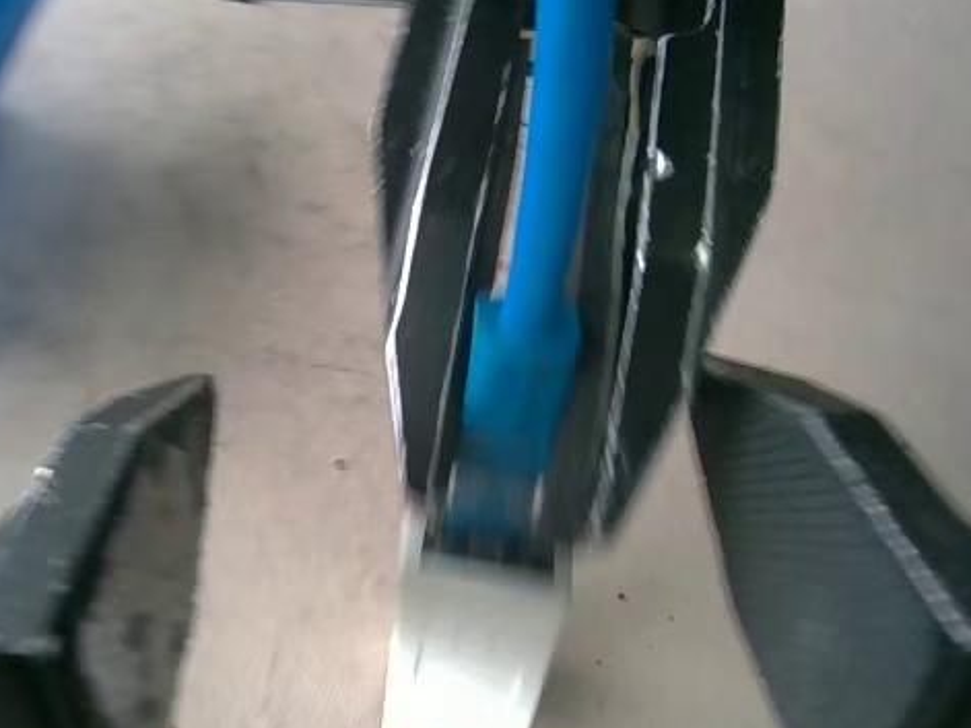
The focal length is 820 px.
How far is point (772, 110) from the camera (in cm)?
7.5
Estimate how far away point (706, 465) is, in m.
0.097
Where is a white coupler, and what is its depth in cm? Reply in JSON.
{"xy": [475, 654], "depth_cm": 9.4}
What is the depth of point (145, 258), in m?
0.168
